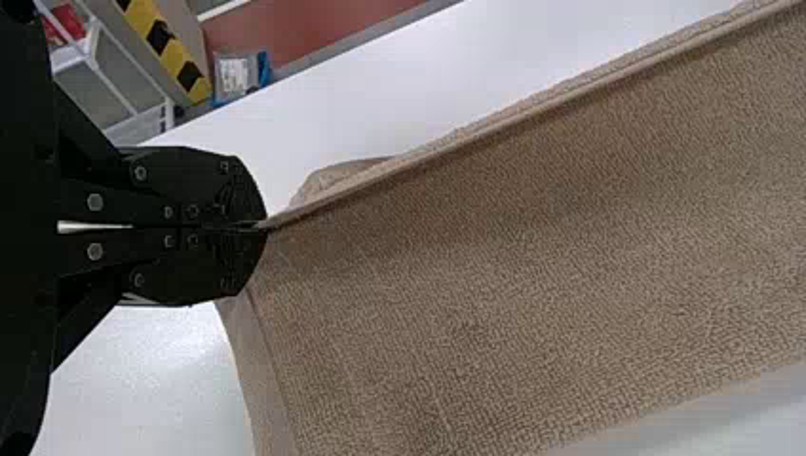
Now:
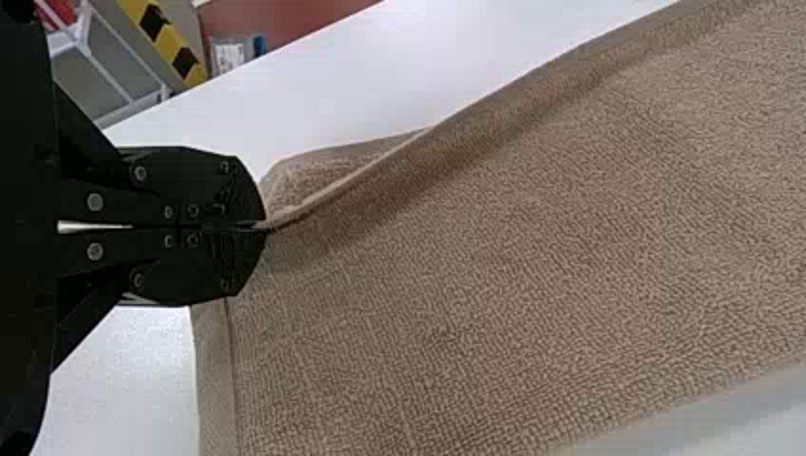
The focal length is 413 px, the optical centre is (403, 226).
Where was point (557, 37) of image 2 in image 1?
[563, 64]
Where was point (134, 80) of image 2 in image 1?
[140, 95]
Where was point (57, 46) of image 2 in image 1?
[66, 60]
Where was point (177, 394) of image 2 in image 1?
[206, 405]
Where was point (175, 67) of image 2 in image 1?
[180, 81]
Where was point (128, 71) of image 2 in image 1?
[134, 85]
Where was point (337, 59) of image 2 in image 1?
[352, 83]
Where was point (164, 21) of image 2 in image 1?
[170, 36]
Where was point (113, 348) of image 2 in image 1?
[141, 361]
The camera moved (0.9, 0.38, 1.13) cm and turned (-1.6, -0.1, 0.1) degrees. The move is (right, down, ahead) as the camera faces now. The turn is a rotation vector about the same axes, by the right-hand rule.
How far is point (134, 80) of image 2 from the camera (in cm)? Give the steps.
Same point in image 1: (140, 95)
Lens distortion: small
Corrected for the turn = (140, 95) rotated by (1.6, 0.1, -0.1) degrees = (138, 83)
Disparity in x = 138 - 134 = 4 px, too small to triangulate
Depth by eye ≈ 174.4 cm
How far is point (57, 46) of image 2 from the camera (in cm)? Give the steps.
Same point in image 1: (66, 60)
Lens distortion: small
Corrected for the turn = (66, 60) rotated by (1.6, 0.1, -0.1) degrees = (63, 47)
Disparity in x = 63 - 57 = 6 px, too small to triangulate
Depth by eye ≈ 128.4 cm
